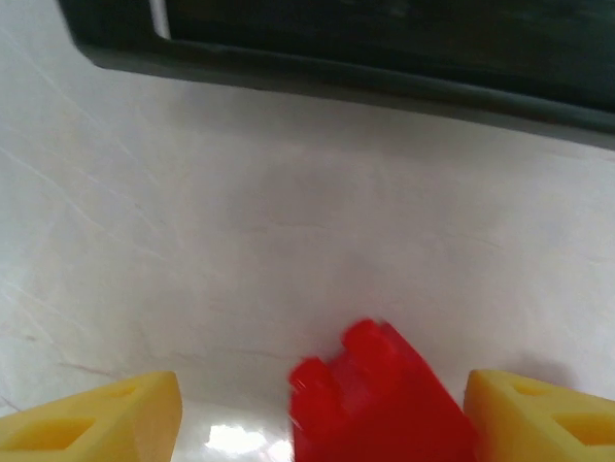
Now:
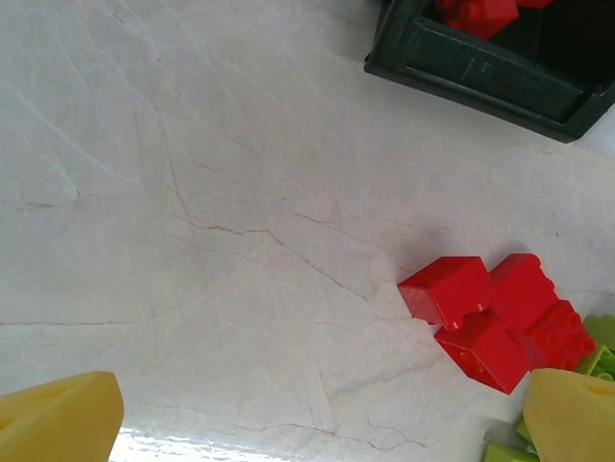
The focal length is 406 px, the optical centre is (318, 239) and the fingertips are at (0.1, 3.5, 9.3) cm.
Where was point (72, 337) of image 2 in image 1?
out of view
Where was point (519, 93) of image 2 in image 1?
[521, 54]
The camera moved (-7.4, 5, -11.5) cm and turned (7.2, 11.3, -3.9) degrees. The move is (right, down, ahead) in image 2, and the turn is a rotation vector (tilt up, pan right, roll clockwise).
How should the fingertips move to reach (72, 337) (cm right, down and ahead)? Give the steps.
Same point in image 1: out of view, so can't triangulate
Estimated depth ≈ 16.7 cm
Right of the camera ≈ -10.3 cm
Down from the camera ≈ 4.1 cm
Offset = (right, down, depth) − fingertips = (-10.3, 4.1, 16.7) − (0.1, 3.5, 9.3) = (-10.4, 0.6, 7.4) cm
Between the fingers? no
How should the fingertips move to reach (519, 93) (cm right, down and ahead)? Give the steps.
Same point in image 1: (521, 54)
Lens distortion: small
Corrected for the turn = (521, 54) rotated by (-7.2, -11.3, 3.9) degrees = (431, 133)
Shift in x = 431 − 519 = -88 px
Pixels from centre = 431 − 318 = 113 px
Depth = (focal length × move right − pixels from centre × move ahead) / shift = (406 × (-7.4) − 113 × (-11.5)) / (-88) = (-3004.4 − (-1299.5)) / (-88) = -1704.9 / (-88) = 19.4 cm
Right of the camera ≈ 9.8 cm
Down from the camera ≈ -7.0 cm
Offset = (right, down, depth) − fingertips = (9.8, -7.0, 19.4) − (0.1, 3.5, 9.3) = (9.7, -10.5, 10.1) cm
Between the fingers? no
